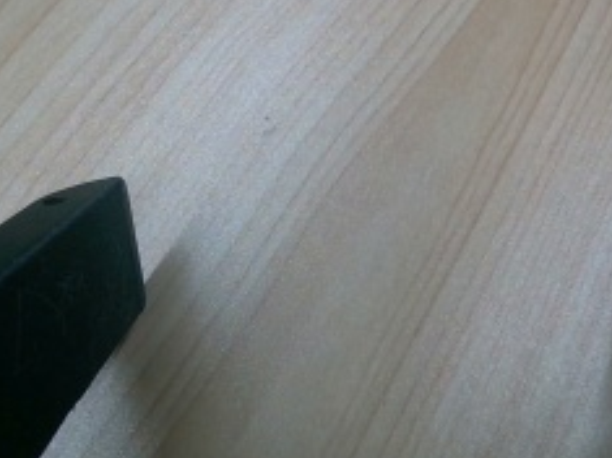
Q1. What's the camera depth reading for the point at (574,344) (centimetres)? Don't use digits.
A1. Nine centimetres.

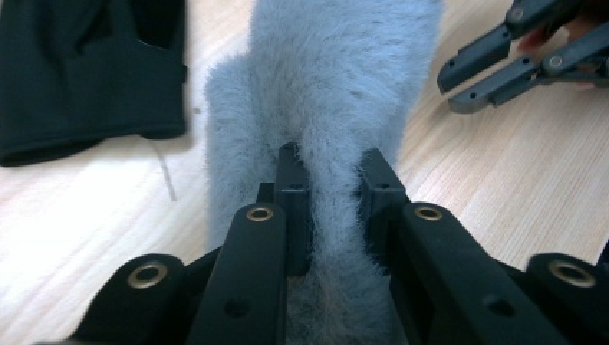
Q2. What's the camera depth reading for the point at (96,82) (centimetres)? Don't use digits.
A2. Fifteen centimetres.

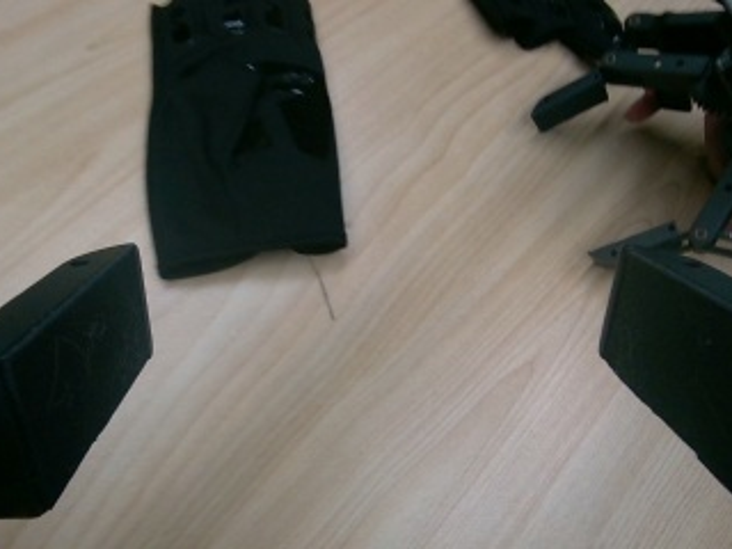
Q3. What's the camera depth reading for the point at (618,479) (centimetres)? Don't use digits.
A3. Twenty-three centimetres.

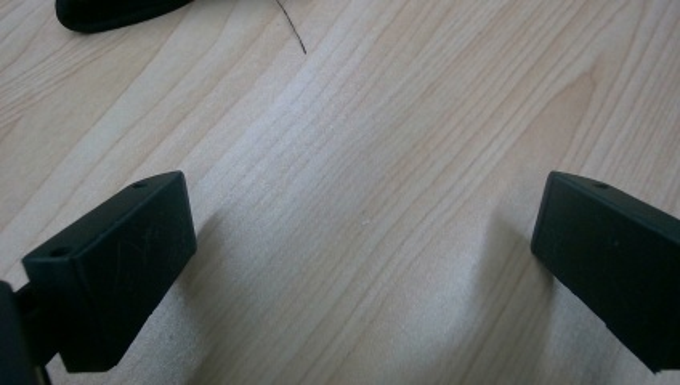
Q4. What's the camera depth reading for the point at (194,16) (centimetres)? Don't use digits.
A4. Thirteen centimetres.

